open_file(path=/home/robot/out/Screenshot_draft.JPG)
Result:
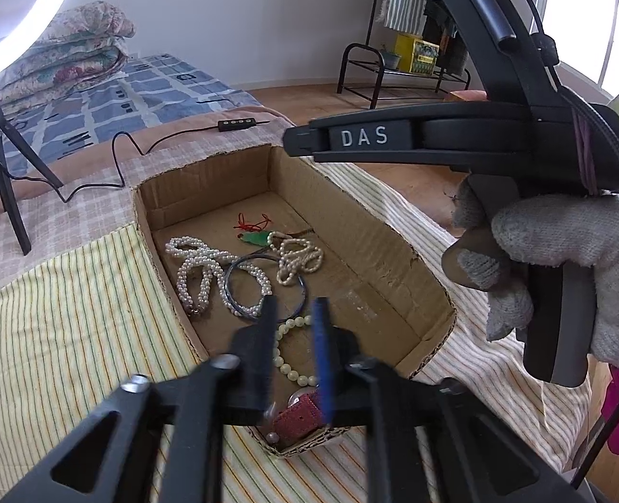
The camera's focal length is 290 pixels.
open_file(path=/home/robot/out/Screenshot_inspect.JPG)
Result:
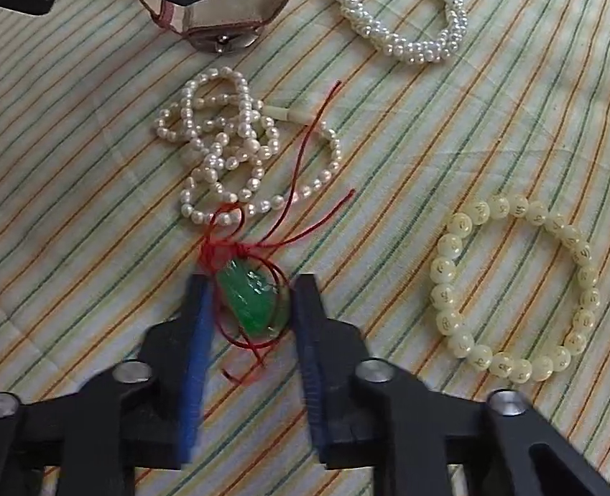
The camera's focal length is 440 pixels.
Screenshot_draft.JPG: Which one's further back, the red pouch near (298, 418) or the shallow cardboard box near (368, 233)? the shallow cardboard box
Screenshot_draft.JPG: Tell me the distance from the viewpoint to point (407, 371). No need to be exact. 0.17 m
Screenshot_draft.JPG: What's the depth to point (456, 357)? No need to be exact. 0.24 m
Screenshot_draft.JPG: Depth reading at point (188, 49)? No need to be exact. 1.19 m
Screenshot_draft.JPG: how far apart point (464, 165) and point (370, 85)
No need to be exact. 2.30 m
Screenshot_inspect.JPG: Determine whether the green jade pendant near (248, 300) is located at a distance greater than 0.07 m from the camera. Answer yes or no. yes
